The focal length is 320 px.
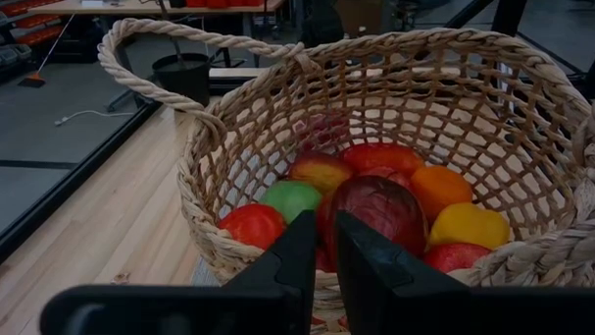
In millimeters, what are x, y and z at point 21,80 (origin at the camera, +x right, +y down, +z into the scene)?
(-3197, -1008, 3681)

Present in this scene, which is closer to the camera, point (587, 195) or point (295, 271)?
point (295, 271)

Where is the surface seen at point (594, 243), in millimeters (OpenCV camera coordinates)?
(127, 32, 132)

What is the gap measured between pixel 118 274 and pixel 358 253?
0.37 m

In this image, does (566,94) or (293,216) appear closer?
(566,94)

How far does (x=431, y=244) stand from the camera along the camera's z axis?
0.30 m

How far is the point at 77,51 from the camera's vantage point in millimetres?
3852

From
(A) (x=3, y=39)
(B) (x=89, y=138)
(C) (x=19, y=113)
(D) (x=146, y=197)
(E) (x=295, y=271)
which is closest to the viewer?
(E) (x=295, y=271)

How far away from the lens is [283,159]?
0.37 metres

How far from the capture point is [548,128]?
24.2 centimetres

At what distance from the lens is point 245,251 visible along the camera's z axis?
0.531 feet

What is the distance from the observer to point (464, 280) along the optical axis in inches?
5.29

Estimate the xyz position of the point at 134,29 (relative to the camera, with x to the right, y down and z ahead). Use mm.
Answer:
(-139, -117, 272)

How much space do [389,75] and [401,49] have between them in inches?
1.39

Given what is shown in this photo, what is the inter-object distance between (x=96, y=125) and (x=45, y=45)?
1974 millimetres

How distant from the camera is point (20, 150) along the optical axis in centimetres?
249.3

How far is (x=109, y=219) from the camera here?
17.15 inches

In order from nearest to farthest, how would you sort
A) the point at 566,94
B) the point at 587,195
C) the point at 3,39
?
the point at 587,195
the point at 566,94
the point at 3,39

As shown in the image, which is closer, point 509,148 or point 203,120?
point 203,120

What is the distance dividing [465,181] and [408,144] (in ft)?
0.24

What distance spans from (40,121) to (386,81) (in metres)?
3.56

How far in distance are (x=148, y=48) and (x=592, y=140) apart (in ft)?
15.22

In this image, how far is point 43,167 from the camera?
2.29 m
